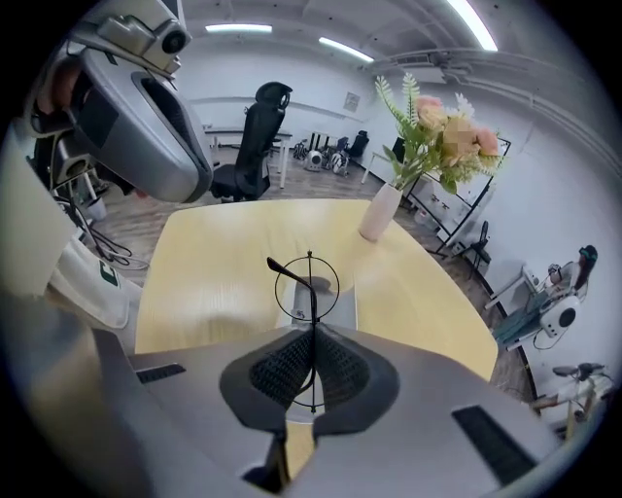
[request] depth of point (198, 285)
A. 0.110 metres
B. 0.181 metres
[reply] B
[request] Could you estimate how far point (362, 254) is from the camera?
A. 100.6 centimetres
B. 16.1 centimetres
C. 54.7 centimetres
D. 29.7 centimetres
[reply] D
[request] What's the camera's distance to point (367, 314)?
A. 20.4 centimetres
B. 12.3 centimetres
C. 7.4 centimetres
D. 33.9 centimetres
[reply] A
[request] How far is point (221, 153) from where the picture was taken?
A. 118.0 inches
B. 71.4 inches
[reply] A
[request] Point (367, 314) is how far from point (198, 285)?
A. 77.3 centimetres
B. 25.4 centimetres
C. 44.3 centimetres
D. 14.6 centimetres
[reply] B
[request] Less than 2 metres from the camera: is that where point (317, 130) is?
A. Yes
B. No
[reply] B
